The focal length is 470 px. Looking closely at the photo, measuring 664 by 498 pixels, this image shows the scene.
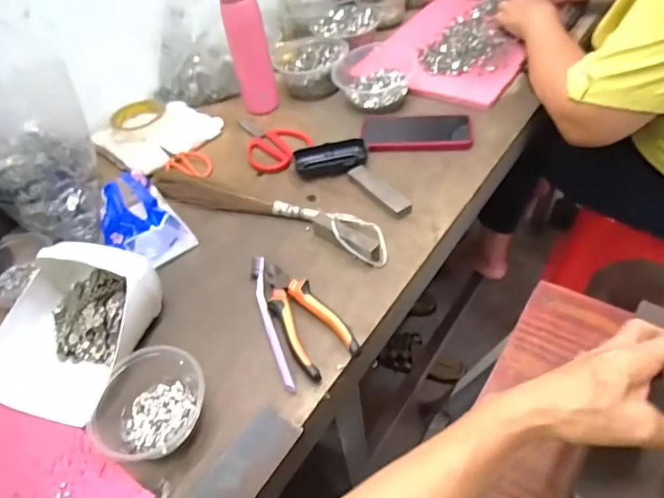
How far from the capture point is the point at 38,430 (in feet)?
1.476

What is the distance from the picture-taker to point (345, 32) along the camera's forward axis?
86.8 cm

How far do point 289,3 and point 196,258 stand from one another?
63.8 centimetres

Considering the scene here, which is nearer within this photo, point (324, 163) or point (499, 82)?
point (324, 163)

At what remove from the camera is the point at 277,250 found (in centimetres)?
60.3

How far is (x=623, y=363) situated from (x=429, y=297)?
1013 mm

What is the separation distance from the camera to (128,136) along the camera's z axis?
770 mm

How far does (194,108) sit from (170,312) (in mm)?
457

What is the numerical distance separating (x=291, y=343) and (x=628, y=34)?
1.936 ft

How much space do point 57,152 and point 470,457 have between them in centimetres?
60.4

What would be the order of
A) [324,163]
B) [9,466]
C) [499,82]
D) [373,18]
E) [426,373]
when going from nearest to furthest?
[9,466] → [324,163] → [499,82] → [373,18] → [426,373]

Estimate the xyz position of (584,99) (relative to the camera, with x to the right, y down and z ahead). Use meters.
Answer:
(0.347, -0.207, 0.667)

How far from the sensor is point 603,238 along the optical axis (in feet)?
3.305

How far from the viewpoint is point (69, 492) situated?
0.409 m

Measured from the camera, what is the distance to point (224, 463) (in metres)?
0.431

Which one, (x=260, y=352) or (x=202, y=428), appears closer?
(x=202, y=428)

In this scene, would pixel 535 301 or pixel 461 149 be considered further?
pixel 461 149

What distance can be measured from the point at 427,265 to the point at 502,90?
373 millimetres

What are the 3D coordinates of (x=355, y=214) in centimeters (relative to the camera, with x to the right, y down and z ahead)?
(3.0, -4.6, 62.1)

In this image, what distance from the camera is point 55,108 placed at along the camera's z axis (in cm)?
64.3

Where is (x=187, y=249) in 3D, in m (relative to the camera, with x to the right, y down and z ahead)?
(-0.192, 0.001, 0.613)

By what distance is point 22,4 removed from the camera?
0.668 metres

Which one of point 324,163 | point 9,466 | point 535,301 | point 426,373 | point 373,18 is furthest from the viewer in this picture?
point 426,373
